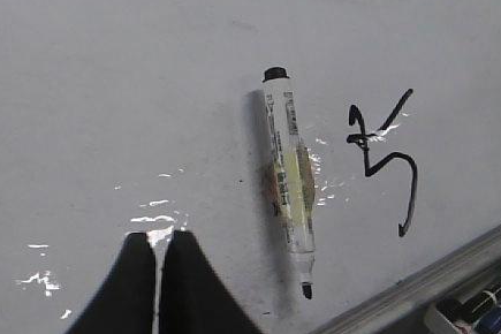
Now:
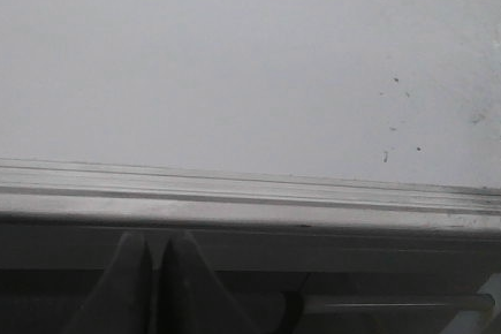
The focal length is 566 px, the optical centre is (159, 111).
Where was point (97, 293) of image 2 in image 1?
on the gripper
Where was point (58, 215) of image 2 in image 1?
out of view
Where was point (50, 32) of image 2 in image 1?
out of view
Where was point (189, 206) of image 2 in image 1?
out of view
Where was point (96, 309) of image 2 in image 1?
on the gripper
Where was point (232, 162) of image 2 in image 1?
out of view
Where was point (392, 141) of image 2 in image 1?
out of view
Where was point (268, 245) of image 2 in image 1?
out of view
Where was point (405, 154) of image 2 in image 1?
out of view
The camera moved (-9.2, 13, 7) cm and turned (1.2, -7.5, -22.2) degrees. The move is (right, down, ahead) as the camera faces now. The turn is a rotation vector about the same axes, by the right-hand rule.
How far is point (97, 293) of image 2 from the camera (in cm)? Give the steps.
In image 1: it moves with the camera, so can't triangulate
Depth by eye ≈ 8.7 cm
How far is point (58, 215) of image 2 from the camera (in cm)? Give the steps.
In image 1: out of view, so can't triangulate
Depth by eye ≈ 18.7 cm
